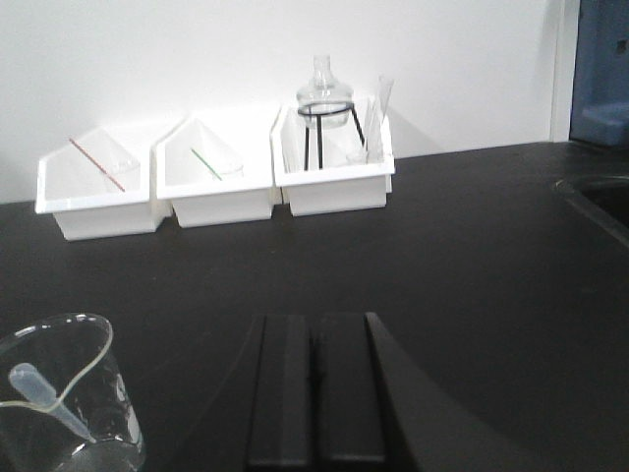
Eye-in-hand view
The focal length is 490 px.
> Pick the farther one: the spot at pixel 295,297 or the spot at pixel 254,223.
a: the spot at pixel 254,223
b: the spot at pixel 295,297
a: the spot at pixel 254,223
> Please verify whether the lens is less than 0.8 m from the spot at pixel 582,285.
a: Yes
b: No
a: Yes
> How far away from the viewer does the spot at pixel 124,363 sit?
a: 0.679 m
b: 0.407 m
b: 0.407 m
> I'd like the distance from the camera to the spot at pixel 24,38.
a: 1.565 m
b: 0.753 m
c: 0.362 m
b: 0.753 m
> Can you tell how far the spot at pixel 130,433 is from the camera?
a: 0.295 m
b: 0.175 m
a: 0.295 m
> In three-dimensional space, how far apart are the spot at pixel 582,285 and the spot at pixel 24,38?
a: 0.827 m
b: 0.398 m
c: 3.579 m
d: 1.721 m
a: 0.827 m
